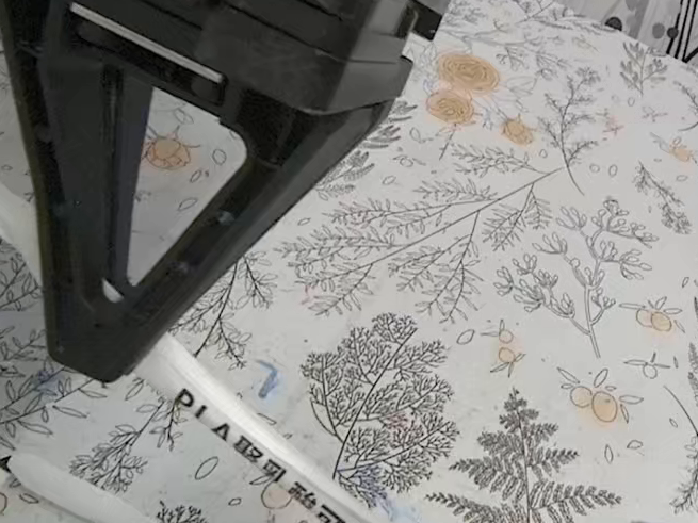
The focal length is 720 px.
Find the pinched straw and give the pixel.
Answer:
(189, 386)

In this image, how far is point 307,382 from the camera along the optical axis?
0.28 meters

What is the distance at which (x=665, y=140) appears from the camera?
42.0 cm

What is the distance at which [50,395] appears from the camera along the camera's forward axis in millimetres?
264

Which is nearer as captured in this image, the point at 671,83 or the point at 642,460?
the point at 642,460

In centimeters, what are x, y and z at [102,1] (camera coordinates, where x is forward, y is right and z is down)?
(13.0, -3.8, -4.0)

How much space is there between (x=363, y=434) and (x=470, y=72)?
24.0 centimetres

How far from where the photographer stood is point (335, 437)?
26.5 centimetres

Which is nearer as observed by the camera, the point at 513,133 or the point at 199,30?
the point at 199,30

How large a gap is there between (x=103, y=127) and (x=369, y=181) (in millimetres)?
202

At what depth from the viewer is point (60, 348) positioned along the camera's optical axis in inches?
6.90

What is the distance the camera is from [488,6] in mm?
492

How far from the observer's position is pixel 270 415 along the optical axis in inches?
10.51

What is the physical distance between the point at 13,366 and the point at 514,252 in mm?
188

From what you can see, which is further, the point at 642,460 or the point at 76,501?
the point at 642,460

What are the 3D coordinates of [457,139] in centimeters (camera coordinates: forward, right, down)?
(38.7, 5.9, -6.2)

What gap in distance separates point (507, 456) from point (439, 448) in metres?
0.03

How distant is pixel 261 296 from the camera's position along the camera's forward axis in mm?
301
